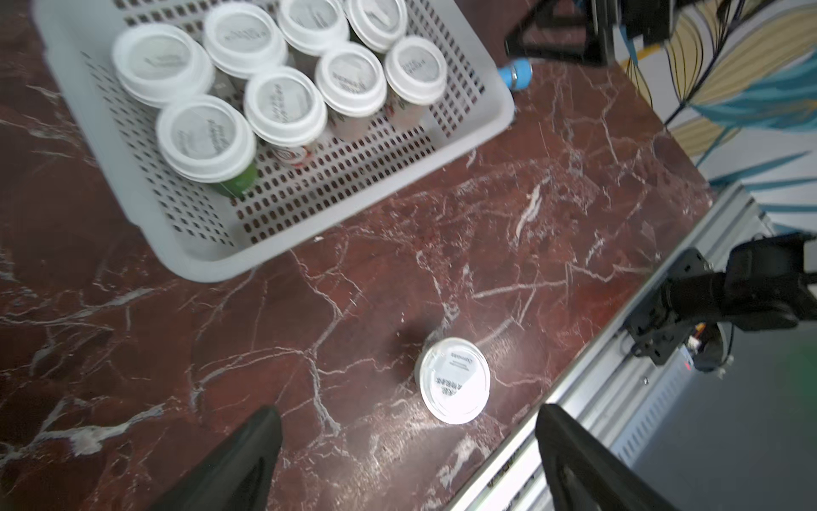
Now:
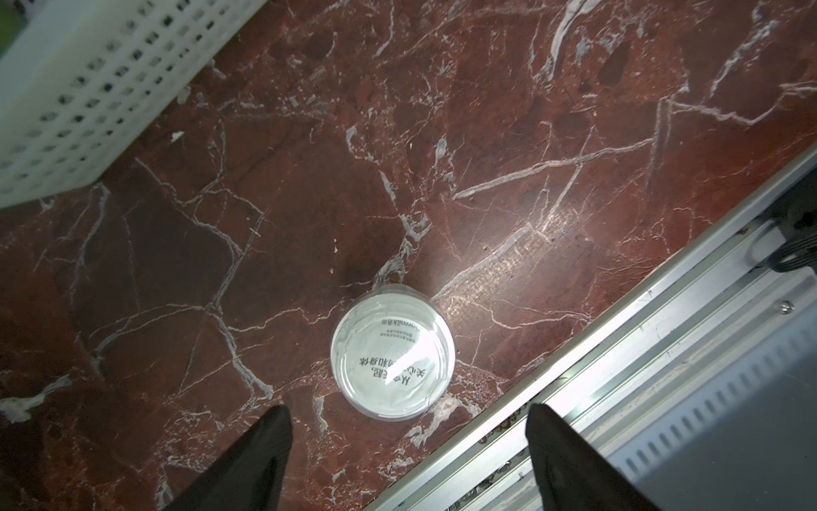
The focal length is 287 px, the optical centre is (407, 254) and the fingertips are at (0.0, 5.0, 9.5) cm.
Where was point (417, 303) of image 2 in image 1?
[469, 345]
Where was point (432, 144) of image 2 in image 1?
[461, 266]
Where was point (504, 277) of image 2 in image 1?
[501, 349]
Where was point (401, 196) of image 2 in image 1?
[444, 292]
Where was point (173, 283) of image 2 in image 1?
[286, 331]
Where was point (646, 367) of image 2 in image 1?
[587, 418]
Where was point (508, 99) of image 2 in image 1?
[498, 251]
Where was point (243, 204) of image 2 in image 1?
[349, 284]
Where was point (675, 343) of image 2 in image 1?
[598, 403]
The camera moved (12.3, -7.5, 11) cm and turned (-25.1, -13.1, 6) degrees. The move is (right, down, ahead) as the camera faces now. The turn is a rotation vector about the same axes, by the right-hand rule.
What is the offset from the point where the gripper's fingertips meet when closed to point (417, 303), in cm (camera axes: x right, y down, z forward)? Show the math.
In image 1: (469, 345)
Lens distortion: small
With the camera's turn undone = (469, 345) rotated by (25.1, 13.1, -6) degrees = (543, 207)
Parallax in x = 543 - 417 = 126 px
Pixels from centre = 543 - 407 = 136 px
Depth = (focal length * move right - pixels from centre * move ahead) / parallax = (287 * 12.3 - 136 * 11) / 126 = (3530.1 - 1496) / 126 = 2034.1 / 126 = 16.1 cm
Right of the camera ~ 0.6 cm
Down from the camera ~ 2.6 cm
From the fingertips = (right, down, depth) - fingertips = (0.6, 2.6, 16.1) - (0.0, 5.0, 9.5) = (0.6, -2.4, 6.6) cm
Between the fingers? no
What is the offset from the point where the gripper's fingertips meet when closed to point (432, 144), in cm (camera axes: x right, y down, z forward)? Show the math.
In image 1: (461, 266)
Lens distortion: small
With the camera's turn undone = (461, 266) rotated by (25.1, 13.1, -6) degrees = (537, 118)
Parallax in x = 537 - 432 = 105 px
Pixels from centre = 537 - 407 = 130 px
Depth = (focal length * move right - pixels from centre * move ahead) / parallax = (287 * 12.3 - 130 * 11) / 105 = (3530.1 - 1430) / 105 = 2100.1 / 105 = 20.0 cm
Right of the camera ~ 1.7 cm
Down from the camera ~ -7.2 cm
From the fingertips = (right, down, depth) - fingertips = (1.7, -7.2, 20.0) - (0.0, 5.0, 9.5) = (1.7, -12.2, 10.5) cm
Between the fingers? no
